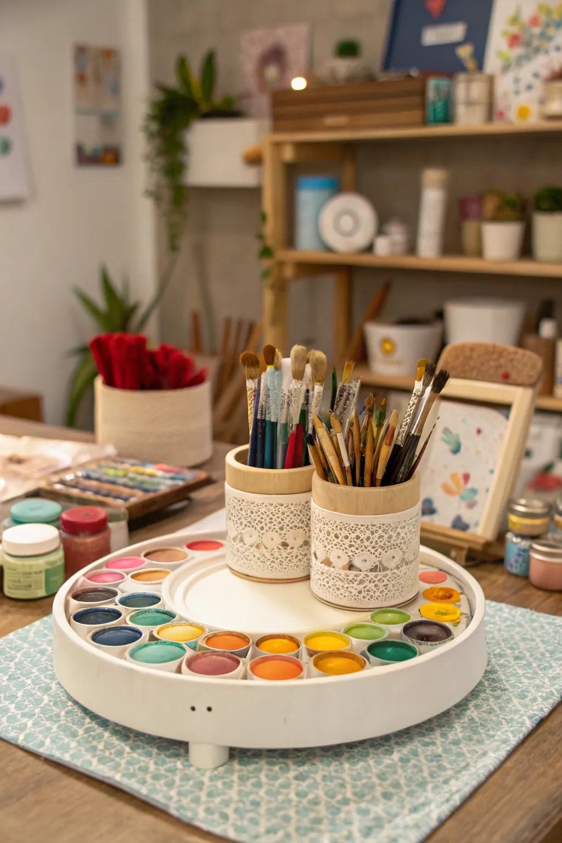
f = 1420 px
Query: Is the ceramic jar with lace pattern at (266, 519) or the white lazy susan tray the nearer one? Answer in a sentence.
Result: The white lazy susan tray sits closer.
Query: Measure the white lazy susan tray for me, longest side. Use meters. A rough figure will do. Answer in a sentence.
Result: It measures roughly 0.3 m.
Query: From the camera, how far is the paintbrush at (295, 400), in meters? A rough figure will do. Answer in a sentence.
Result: It's about 1.3 m away.
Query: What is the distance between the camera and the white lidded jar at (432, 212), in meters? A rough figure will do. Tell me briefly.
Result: Somewhere near 2.7 m.
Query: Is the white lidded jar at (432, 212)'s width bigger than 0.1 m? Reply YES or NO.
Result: NO.
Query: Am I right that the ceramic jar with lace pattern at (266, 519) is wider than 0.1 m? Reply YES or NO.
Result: NO.
